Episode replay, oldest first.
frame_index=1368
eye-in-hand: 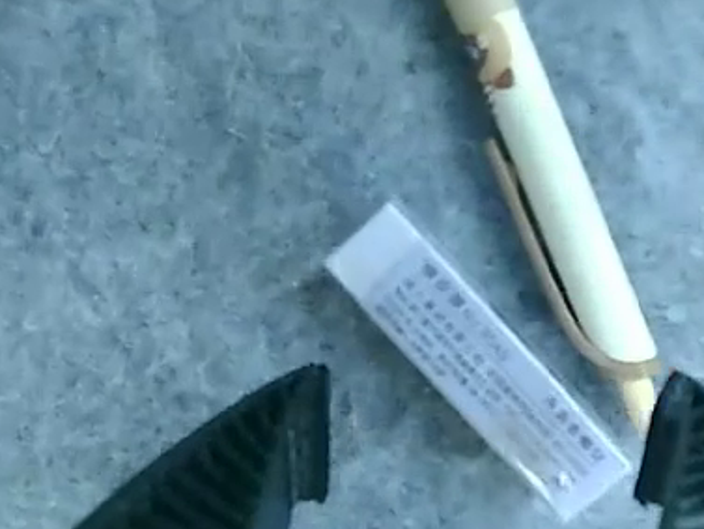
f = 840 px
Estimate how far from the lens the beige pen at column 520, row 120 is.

It's about 13.9 cm away.

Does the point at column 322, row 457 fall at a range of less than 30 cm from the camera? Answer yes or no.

Yes

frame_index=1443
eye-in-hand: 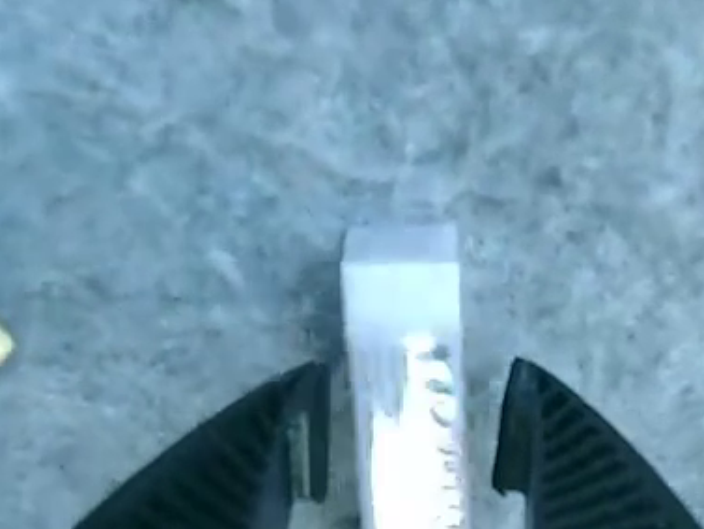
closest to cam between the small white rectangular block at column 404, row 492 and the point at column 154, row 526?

That would be the point at column 154, row 526.

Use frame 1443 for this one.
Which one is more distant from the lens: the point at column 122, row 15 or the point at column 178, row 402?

It would be the point at column 178, row 402.

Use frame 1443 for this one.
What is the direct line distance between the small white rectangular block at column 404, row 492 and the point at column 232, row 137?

I'd say 5.6 cm.

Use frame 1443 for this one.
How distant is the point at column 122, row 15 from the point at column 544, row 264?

My estimate is 6.7 cm.

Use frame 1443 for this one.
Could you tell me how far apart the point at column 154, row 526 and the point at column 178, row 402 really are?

Roughly 4.1 cm.

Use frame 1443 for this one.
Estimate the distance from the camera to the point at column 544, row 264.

12.1 cm.

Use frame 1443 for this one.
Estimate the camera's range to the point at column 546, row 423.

Somewhere near 11.0 cm.

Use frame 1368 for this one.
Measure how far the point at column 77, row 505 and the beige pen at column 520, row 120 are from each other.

~10.3 cm

